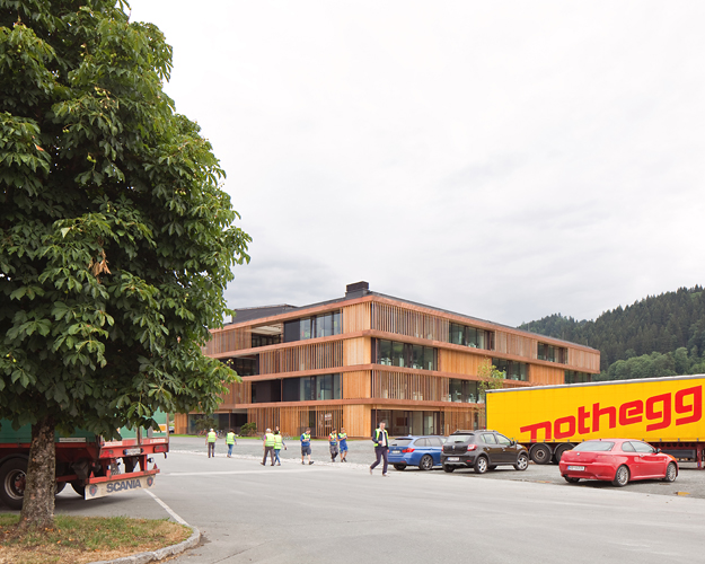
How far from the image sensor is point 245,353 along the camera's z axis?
216ft

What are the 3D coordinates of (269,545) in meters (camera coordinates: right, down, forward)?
(-1.13, 3.57, 8.91)

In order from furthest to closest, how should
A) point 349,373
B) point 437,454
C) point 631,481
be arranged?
point 349,373
point 437,454
point 631,481

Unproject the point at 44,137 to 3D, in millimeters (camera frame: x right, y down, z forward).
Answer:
(-3857, -1815, 8219)

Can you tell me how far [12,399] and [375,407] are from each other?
44.8 meters

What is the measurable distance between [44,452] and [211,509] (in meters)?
4.64

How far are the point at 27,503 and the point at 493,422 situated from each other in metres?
23.2

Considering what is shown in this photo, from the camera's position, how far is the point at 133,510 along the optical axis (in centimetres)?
1216

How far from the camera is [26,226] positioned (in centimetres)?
784

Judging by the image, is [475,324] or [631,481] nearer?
[631,481]

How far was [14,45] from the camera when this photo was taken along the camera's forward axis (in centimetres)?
754

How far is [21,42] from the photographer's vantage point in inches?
296

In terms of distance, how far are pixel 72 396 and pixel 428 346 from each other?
5133 cm

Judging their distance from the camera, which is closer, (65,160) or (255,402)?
(65,160)

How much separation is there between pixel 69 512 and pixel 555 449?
20218 mm

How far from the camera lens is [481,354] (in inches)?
2518

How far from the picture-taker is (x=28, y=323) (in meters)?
7.30

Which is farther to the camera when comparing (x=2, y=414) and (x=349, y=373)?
(x=349, y=373)

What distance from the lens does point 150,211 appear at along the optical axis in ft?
30.3

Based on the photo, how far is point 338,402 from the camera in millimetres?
52500

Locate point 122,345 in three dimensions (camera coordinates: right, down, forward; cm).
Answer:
(-309, 86, 881)

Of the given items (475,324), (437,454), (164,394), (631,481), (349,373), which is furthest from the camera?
(475,324)

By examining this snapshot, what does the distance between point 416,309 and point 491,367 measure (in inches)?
393
